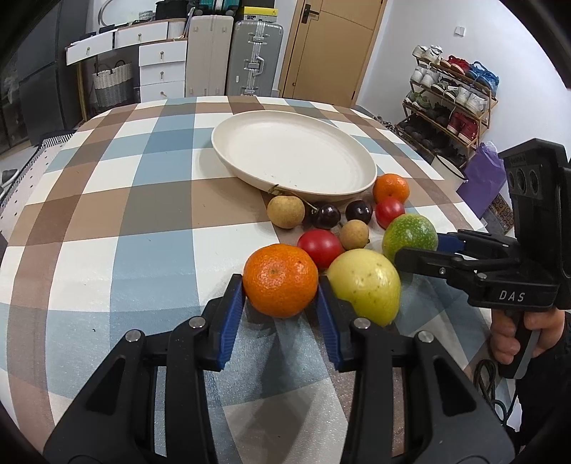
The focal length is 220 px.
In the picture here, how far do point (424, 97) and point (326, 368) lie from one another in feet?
7.44

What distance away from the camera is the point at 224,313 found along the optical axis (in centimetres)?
8.3

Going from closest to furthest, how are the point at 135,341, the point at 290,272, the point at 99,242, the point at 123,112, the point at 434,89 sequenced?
the point at 135,341 < the point at 290,272 < the point at 99,242 < the point at 123,112 < the point at 434,89

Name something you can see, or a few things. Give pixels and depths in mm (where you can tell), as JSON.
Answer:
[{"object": "tangerine", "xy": [279, 280], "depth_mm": 111}, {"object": "yellow fruit", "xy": [364, 285], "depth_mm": 124}, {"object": "shoe rack", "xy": [449, 96]}, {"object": "purple bag", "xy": [481, 178]}, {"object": "table", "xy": [475, 220]}, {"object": "empty cream plate", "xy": [292, 157], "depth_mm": 303}]

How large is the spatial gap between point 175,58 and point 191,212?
192.6cm

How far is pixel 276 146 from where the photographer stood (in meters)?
0.32

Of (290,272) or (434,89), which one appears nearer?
(290,272)

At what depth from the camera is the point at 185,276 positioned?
16.1cm

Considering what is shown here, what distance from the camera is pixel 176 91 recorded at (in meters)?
1.57

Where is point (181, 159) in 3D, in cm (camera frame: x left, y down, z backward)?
(13.1, -8.8, -26.6)

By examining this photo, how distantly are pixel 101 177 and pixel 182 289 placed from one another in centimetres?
20.7

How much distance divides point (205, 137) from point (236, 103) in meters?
0.20

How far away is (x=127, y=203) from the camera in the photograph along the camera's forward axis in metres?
0.20

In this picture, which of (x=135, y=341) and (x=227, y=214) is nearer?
(x=135, y=341)

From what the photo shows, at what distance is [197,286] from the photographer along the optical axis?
15.8 centimetres

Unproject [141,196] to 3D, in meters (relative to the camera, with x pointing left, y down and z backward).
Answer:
(0.153, -0.032, -0.209)

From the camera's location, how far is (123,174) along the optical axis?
0.745ft

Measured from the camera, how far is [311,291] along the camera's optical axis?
115 mm
